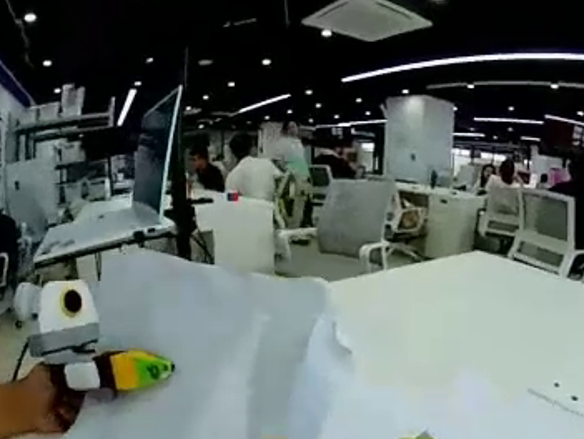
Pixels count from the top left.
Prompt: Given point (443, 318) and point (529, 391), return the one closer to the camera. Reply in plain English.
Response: That would be point (529, 391).

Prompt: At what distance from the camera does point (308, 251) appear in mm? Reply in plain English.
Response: Depth: 2325 mm.

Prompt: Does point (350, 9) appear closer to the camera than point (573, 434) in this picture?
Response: No.

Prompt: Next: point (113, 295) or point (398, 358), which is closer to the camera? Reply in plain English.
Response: Point (113, 295) is closer to the camera.

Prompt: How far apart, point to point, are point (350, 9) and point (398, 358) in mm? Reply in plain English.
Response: ~3224 mm

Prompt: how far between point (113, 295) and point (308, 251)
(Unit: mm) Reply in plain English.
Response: Looks like 2053 mm.

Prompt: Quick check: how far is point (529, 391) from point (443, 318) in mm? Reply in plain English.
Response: Approximately 227 mm.

